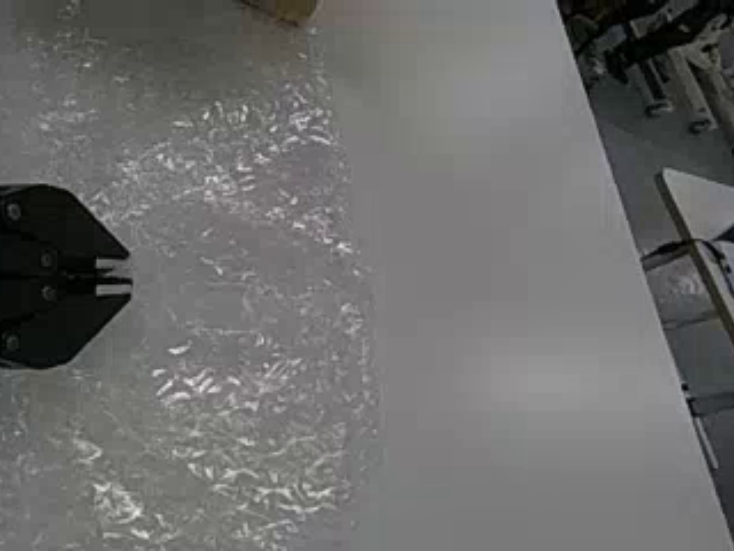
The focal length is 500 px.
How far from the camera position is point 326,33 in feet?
1.223

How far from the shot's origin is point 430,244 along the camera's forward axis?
0.334 meters

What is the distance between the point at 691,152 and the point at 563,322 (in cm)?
349.0

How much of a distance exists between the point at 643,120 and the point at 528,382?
3.227 metres

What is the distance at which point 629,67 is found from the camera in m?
3.164

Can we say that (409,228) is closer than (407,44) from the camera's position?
Yes

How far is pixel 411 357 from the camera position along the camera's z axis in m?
0.289

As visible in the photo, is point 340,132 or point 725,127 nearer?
point 340,132

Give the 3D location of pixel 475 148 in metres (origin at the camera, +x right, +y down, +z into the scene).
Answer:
(0.086, -0.102, 0.403)

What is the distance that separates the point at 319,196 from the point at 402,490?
170 mm

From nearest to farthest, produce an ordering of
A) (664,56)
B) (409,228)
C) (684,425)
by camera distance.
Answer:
(409,228), (684,425), (664,56)

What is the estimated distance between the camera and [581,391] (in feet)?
1.139

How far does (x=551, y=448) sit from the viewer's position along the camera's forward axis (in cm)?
31.4

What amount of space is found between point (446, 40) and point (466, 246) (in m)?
0.214

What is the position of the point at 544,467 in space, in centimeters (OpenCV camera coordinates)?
(10.5, 11.5, 30.5)

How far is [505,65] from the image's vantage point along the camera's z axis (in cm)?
48.0

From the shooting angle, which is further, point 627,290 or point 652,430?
point 627,290

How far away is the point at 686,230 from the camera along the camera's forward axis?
2.747 feet

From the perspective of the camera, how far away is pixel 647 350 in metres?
0.402

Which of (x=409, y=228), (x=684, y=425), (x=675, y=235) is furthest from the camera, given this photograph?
(x=675, y=235)

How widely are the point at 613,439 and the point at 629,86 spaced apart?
11.045 ft

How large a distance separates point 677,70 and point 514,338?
400.8 centimetres

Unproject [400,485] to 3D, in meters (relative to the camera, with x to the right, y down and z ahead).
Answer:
(0.016, 0.106, 0.253)
